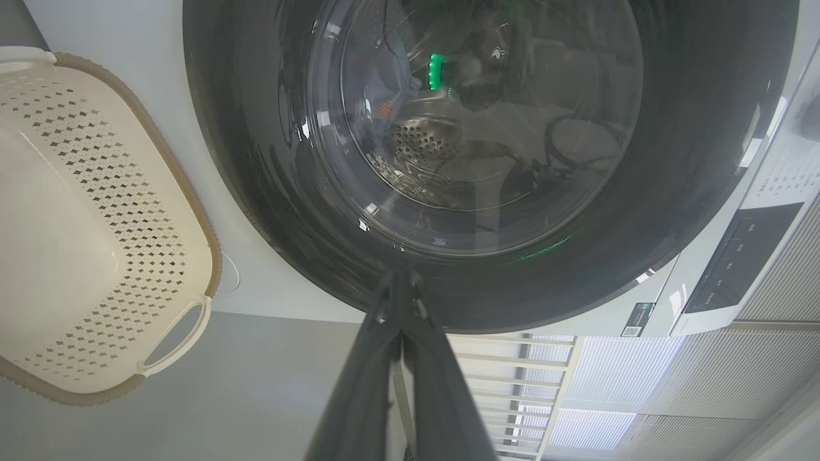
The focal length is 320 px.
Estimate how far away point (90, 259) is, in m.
0.383
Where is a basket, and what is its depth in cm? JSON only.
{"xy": [109, 260], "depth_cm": 40.3}
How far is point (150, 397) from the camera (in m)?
0.436
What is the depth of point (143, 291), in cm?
39.4
